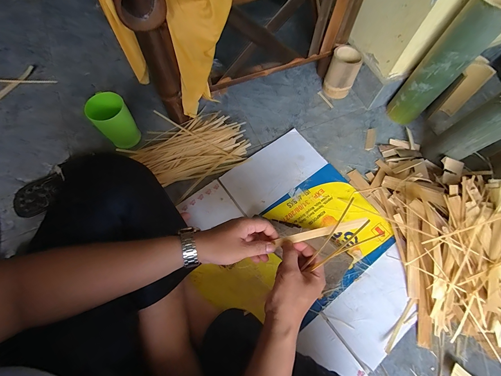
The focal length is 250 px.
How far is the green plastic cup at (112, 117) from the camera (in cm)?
65.2
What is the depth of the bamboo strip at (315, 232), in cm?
40.9
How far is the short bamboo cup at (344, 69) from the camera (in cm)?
75.6
